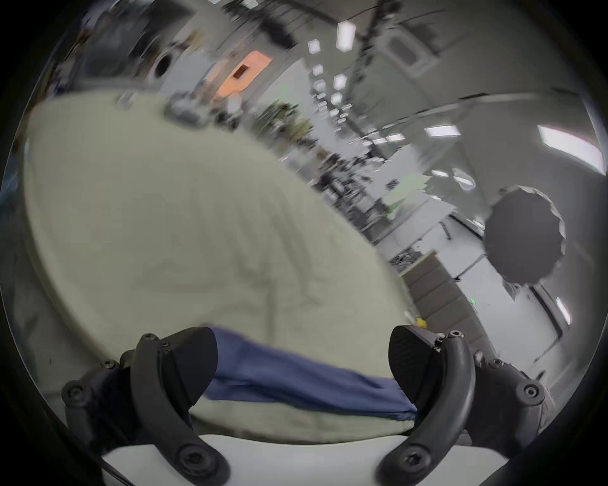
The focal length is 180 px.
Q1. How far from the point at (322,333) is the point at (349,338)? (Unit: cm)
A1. Approximately 9.3 cm.

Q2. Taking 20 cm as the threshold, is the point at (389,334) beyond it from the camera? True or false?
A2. True.

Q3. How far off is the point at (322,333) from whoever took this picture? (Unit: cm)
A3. Approximately 31.6 cm.

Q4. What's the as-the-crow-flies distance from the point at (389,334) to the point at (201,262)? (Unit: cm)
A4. Approximately 62.1 cm.

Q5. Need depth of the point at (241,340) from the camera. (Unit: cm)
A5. Approximately 19.6 cm.

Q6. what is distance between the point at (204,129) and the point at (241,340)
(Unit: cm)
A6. Approximately 72.8 cm.

